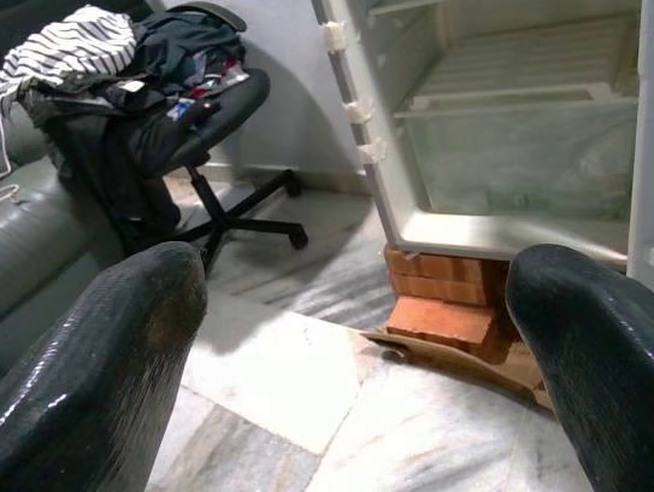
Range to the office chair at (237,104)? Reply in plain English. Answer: 122.8 centimetres or so.
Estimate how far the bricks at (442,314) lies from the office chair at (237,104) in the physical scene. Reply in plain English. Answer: They're about 71.4 centimetres apart.
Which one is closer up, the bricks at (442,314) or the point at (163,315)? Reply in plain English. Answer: It's the point at (163,315).
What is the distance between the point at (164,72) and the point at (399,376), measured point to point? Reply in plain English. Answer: Best guess: 90.9 centimetres.
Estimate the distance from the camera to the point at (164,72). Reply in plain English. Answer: I'd say 120.1 centimetres.
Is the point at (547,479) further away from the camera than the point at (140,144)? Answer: No.
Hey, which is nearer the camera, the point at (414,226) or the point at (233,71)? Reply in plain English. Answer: The point at (414,226) is closest.
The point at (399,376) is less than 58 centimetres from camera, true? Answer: No.
